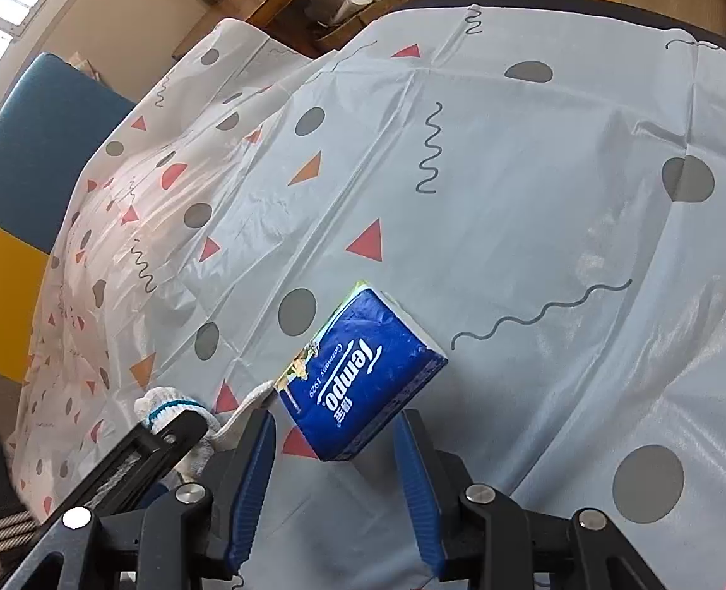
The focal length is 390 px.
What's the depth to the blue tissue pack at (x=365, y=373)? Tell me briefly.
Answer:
The blue tissue pack at (x=365, y=373) sits 16.6 cm from the camera.
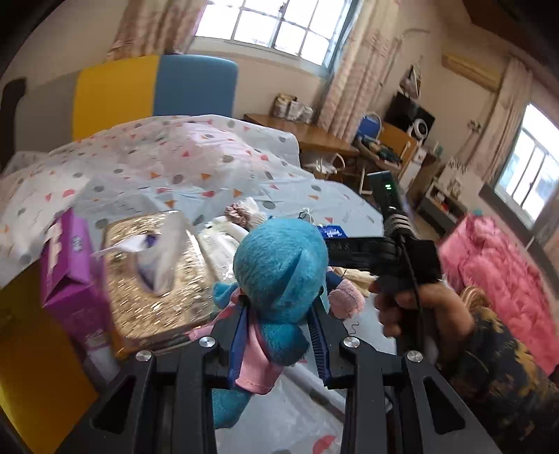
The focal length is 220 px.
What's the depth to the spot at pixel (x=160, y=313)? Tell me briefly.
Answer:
The spot at pixel (x=160, y=313) sits 15.4 cm from the camera.
